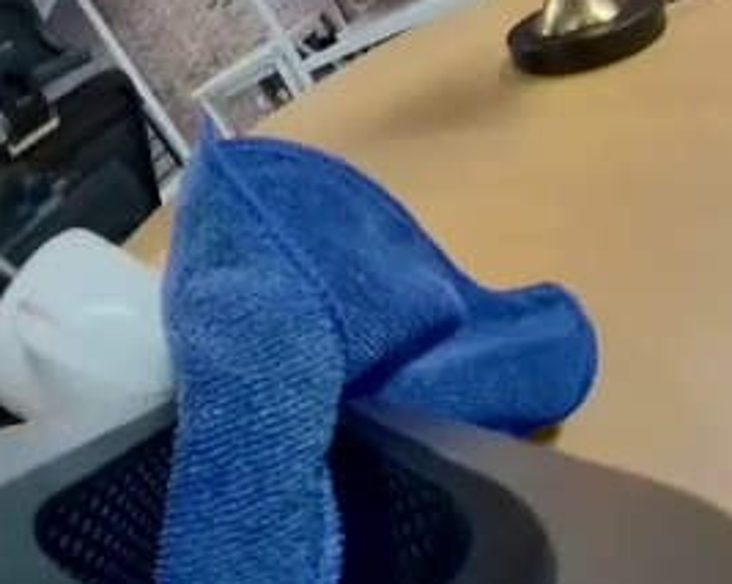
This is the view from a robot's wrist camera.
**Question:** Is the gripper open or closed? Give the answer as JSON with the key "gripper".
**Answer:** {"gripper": "closed"}

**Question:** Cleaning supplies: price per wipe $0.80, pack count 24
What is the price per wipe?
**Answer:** $0.80 per wipe

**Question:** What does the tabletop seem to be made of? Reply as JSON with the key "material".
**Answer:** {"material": "wood"}

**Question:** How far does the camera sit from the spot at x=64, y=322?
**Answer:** 4.2 inches

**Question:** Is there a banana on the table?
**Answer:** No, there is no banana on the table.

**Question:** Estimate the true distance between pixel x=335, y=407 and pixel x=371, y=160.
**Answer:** 10.6 inches

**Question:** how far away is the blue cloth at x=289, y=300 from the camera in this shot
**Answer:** 3.6 inches

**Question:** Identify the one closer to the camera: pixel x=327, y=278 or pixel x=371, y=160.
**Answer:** pixel x=327, y=278

